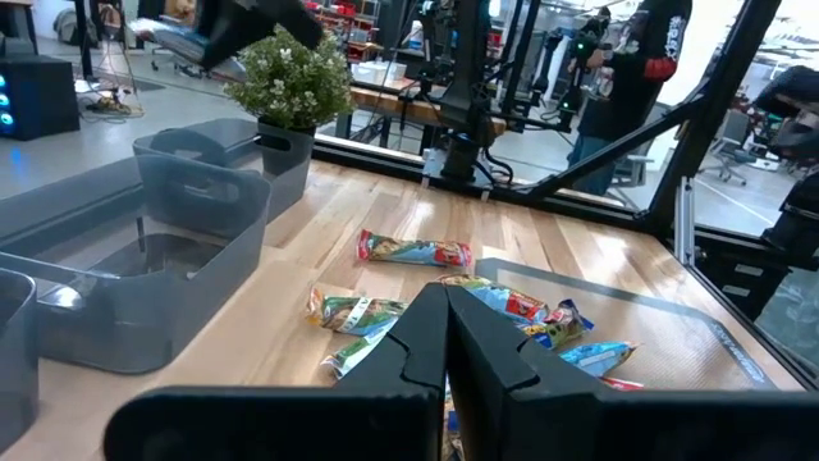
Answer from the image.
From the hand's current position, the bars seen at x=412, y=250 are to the left.
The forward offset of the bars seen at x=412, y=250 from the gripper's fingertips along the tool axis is 352 mm.
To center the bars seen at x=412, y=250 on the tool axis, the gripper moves 12 mm to the left and 128 mm down.
